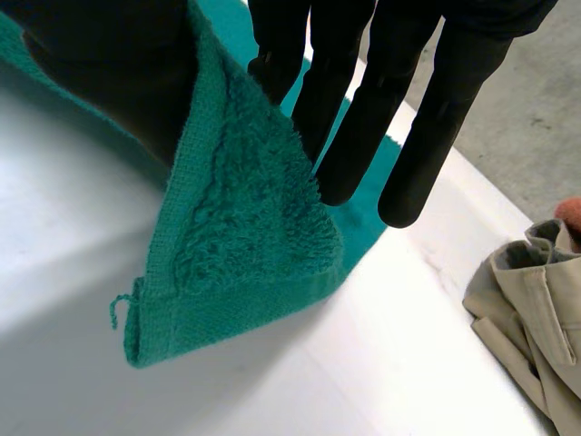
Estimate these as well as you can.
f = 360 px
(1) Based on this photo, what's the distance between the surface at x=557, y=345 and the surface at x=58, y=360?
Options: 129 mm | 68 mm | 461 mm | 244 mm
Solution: 244 mm
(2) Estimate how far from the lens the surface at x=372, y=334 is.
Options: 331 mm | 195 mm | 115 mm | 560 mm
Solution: 195 mm
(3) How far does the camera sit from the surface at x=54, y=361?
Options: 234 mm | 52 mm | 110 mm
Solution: 110 mm
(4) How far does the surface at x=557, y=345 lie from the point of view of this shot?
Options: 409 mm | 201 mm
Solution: 201 mm
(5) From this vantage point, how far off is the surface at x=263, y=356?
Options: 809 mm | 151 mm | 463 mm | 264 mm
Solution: 151 mm
